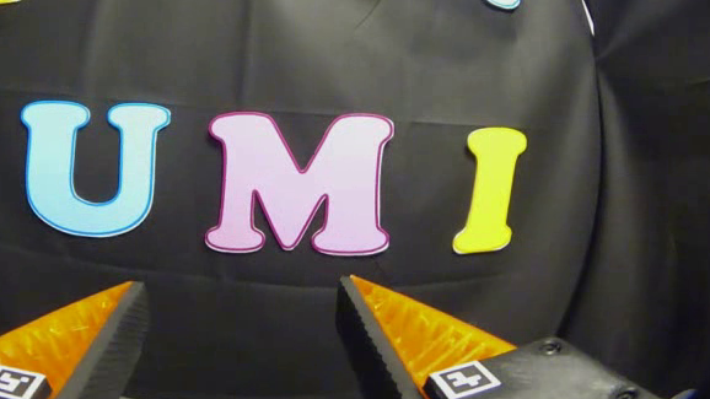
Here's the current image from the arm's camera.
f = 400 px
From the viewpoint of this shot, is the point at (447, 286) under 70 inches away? yes
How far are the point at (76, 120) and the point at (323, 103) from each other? ~18.8 inches
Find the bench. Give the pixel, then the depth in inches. not in view
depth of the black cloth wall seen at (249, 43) ~25.7 inches
